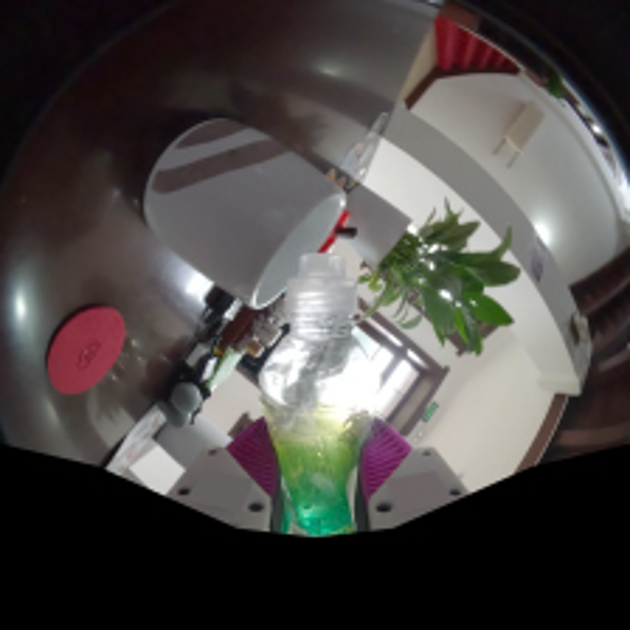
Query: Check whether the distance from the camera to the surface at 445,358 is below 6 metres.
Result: yes
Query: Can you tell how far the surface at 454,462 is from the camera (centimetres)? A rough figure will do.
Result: 227
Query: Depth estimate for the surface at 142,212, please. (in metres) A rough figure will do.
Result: 0.11
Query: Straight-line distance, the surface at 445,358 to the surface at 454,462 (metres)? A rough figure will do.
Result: 1.69
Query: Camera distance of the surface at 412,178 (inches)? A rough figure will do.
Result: 43
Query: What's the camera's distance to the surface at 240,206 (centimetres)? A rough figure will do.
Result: 9
